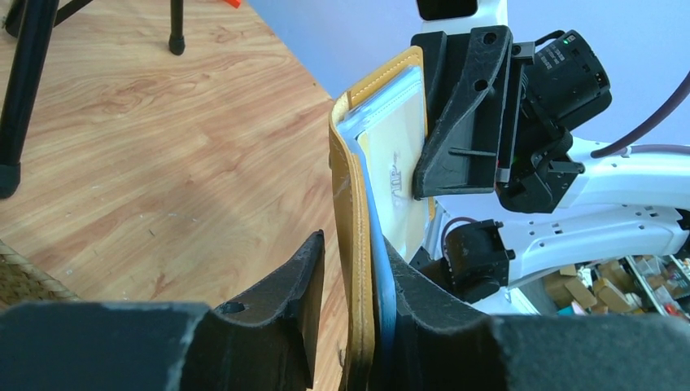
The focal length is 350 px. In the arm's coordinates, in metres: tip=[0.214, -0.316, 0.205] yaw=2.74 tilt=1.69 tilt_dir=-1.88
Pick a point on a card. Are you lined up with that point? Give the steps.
Card: pixel (399, 159)
Where the gripper would land if it went straight down: (172, 375)
Error right in the image ≈ 0.002 m
Error up in the image ≈ 0.025 m
Image right, in the arm's axes = (cos(yaw), sin(yaw)) = (cos(2.74), sin(2.74)) = (-0.920, 0.391)
Image up, in the arm's axes = (-sin(yaw), cos(yaw)) = (-0.391, -0.920)
Move = error right × image right + error up × image up = 0.002 × (-0.920, 0.391) + 0.025 × (-0.391, -0.920) = (-0.012, -0.022) m
New position = tip + move = (0.214, -0.316) + (-0.012, -0.022) = (0.202, -0.338) m
Length of the move = √((-0.012)² + (-0.022)²) = 0.025 m
Lined up (within 0.02 m)? 0.025 ≥ 0.02, so no
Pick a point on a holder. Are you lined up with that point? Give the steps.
Holder: pixel (351, 212)
Where the gripper would land if it went straight down: (172, 375)
Error right in the image ≈ -0.026 m (as if seen from straight overhead; perspective puts the point's pixel right of the landing spot)
Error up in the image ≈ -0.027 m (as if seen from straight overhead; perspective puts the point's pixel above the landing spot)
Image right, in the arm's axes = (cos(yaw), sin(yaw)) = (cos(2.74), sin(2.74)) = (-0.920, 0.391)
Image up, in the arm's axes = (-sin(yaw), cos(yaw)) = (-0.391, -0.920)
Move = error right × image right + error up × image up = -0.026 × (-0.920, 0.391) + (-0.027) × (-0.391, -0.920) = (0.034, 0.015) m
New position = tip + move = (0.214, -0.316) + (0.034, 0.015) = (0.248, -0.301) m
Length of the move = √(0.034² + 0.015²) = 0.037 m
Lined up (within 0.02 m)? 0.037 ≥ 0.02, so no
